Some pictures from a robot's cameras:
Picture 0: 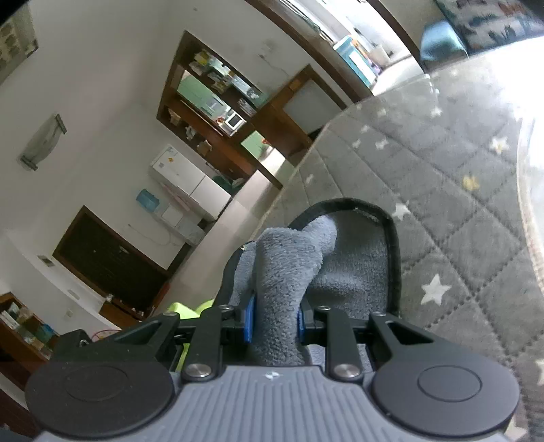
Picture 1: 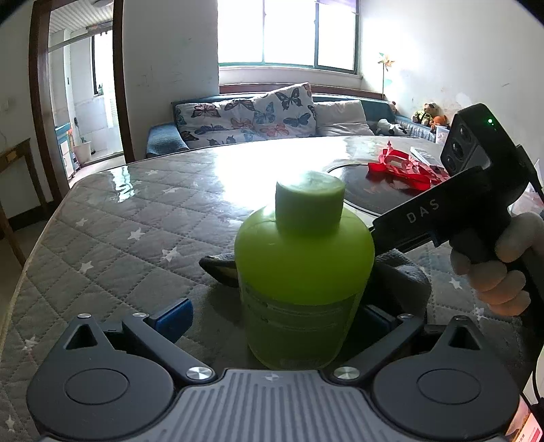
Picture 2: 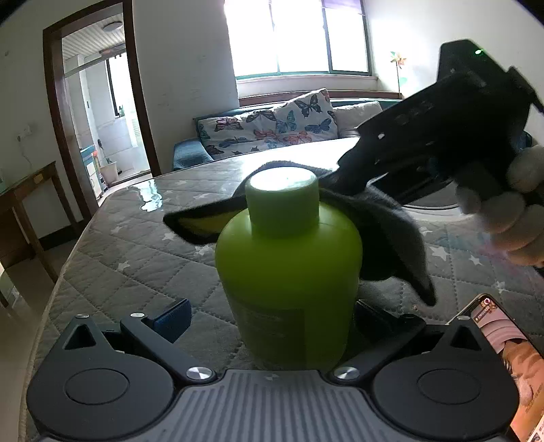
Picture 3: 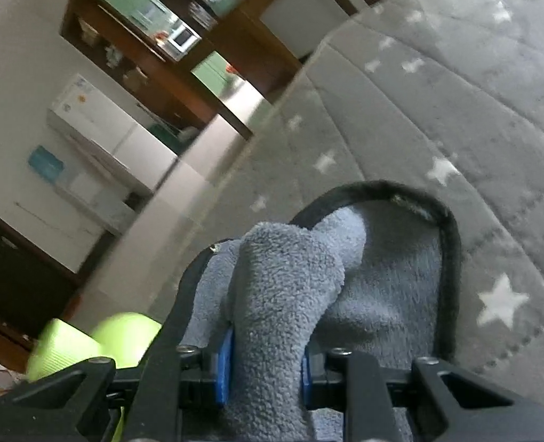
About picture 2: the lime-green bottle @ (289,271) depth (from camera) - 0.3 ft
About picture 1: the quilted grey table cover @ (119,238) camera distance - 0.9 ft
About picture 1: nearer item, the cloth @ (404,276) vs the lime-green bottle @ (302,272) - the lime-green bottle
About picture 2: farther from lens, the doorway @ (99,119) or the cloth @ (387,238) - the doorway
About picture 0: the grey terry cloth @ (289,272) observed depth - 0.4 ft
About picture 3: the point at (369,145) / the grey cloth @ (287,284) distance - 0.6 ft
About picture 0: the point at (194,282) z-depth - 9.4 ft
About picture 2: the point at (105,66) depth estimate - 8.5 ft
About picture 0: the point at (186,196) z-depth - 11.6 ft
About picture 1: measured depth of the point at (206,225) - 0.9 ft
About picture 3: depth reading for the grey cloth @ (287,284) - 0.4 ft
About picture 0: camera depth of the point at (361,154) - 1.1 ft
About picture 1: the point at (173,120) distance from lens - 5.5 ft
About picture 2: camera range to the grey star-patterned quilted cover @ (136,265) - 0.9 ft
